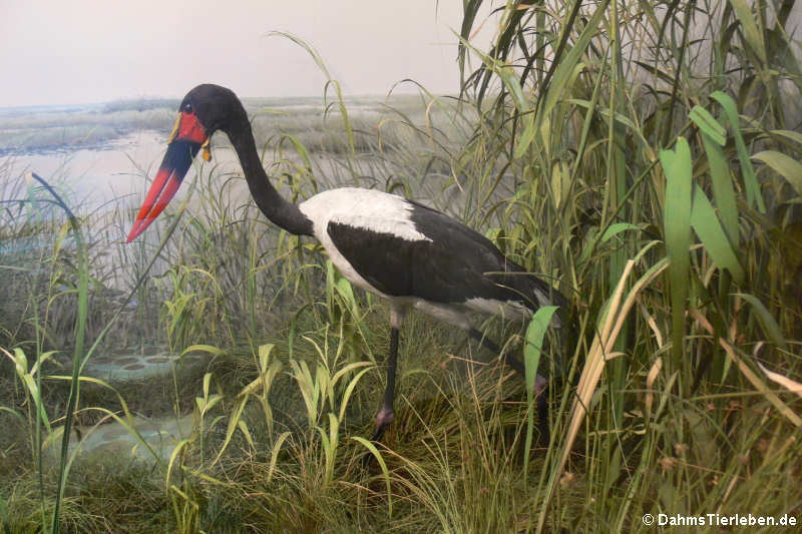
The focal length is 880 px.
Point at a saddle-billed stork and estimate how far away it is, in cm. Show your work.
Position in the image: (365, 237)
Edge pixels: (172, 132), (557, 325)
Size in the image = √((557 − 172)² + (325 − 132)²) = 431 px
Physical size ≈ 108.0 cm
Depth = focal length × physical size ÷ size in the image = 880 × 108.0 ÷ 431 = 220.5 cm
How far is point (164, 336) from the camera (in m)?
2.179
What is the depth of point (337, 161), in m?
2.318
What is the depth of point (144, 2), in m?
2.041
